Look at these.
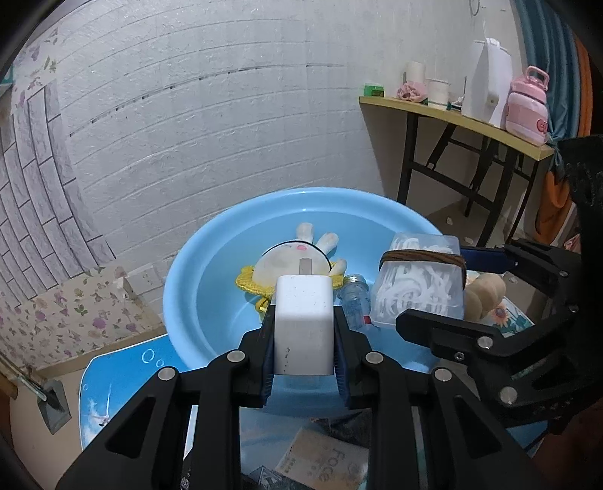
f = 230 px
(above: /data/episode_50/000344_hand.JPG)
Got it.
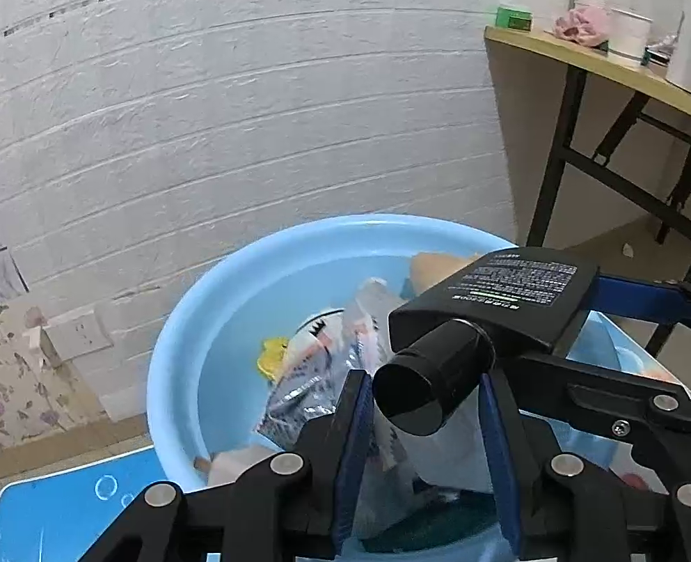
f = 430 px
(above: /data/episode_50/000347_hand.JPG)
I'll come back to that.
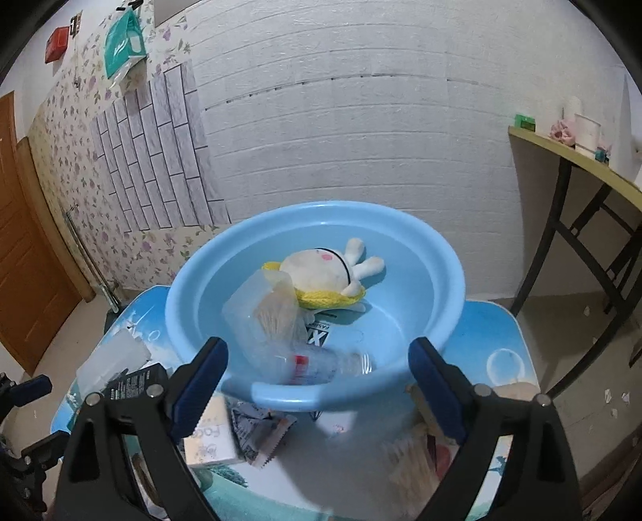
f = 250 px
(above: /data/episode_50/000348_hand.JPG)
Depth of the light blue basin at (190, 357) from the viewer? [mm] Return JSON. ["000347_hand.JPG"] {"estimate_mm": 238}
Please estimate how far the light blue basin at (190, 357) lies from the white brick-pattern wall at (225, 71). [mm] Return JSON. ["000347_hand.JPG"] {"estimate_mm": 466}
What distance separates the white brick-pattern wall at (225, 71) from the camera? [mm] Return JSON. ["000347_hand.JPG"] {"estimate_mm": 546}
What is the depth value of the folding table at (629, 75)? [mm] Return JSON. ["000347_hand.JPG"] {"estimate_mm": 429}
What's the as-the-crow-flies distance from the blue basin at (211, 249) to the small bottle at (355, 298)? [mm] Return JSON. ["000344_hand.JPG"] {"estimate_mm": 153}
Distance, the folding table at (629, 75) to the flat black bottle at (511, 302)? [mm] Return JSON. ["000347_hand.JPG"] {"estimate_mm": 525}
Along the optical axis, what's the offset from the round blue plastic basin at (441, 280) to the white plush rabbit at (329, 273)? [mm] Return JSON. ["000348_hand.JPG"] {"estimate_mm": 54}
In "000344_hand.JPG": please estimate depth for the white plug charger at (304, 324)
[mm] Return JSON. {"estimate_mm": 88}
